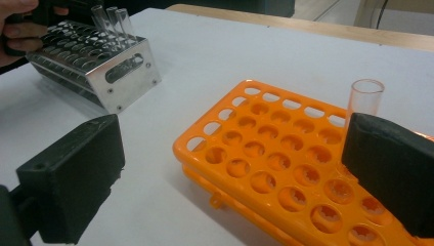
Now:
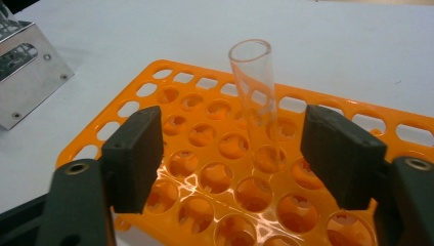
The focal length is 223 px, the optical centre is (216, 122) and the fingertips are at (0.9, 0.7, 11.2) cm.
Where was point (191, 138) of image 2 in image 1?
[282, 144]
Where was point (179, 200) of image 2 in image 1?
[278, 187]
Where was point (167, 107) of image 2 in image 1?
[260, 117]
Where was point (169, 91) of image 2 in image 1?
[259, 106]
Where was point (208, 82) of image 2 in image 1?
[292, 103]
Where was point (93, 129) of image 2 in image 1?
[201, 126]
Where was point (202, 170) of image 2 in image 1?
[294, 169]
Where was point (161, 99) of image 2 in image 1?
[253, 111]
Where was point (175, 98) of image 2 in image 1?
[266, 112]
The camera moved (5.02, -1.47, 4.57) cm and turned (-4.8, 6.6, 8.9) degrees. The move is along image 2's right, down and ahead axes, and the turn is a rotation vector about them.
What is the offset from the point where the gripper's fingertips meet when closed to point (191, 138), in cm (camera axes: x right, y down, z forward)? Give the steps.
Match in image 1: (282, 144)
Lens distortion: small
With the camera's turn undone = (282, 144) rotated by (4.8, -6.6, -8.9) degrees = (256, 117)
Parallax in x = 256 - 191 = 65 px
Pixels from centre = 256 - 216 = 40 px
Depth = (focal length * move right - pixels from centre * move ahead) / parallax = (223 * 5.02 - 40 * 4.57) / 65 = (1119.46 - 182.8) / 65 = 936.66 / 65 = 14.4 cm
Right of the camera = (x - centre x) * depth / focal length = (191 - 216) * 14.4 / 223 = -1.6 cm
Down from the camera = (y - centre y) * depth / focal length = (138 - 122) * 14.4 / 223 = 1.0 cm
Offset = (right, down, depth) - fingertips = (-1.6, 1.0, 14.4) - (0.9, 0.7, 11.2) = (-2.5, 0.3, 3.2) cm
Would closing now pinch that exact spot? no
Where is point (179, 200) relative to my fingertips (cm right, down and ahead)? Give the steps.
Match in image 1: (278, 187)
Lens distortion: small
With the camera's turn undone = (278, 187) rotated by (4.8, -6.6, -8.9) degrees = (258, 158)
Parallax in x = 258 - 179 = 79 px
Pixels from centre = 258 - 216 = 42 px
Depth = (focal length * move right - pixels from centre * move ahead) / parallax = (223 * 5.02 - 42 * 4.57) / 79 = (1119.46 - 191.94) / 79 = 927.52 / 79 = 11.7 cm
Right of the camera = (x - centre x) * depth / focal length = (179 - 216) * 11.7 / 223 = -1.9 cm
Down from the camera = (y - centre y) * depth / focal length = (200 - 122) * 11.7 / 223 = 4.1 cm
Offset = (right, down, depth) - fingertips = (-1.9, 4.1, 11.7) - (0.9, 0.7, 11.2) = (-2.8, 3.4, 0.5) cm
Would closing now pinch that exact spot? no
